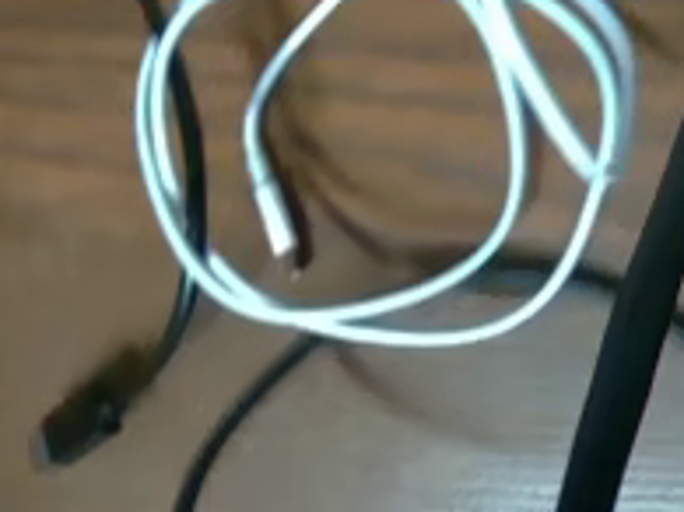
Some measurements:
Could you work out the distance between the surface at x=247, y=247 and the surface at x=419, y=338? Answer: About 52 millimeters
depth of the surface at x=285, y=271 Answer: About 298 millimeters
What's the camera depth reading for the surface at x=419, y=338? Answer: About 283 millimeters
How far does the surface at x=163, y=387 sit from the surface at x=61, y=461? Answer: About 41 millimeters
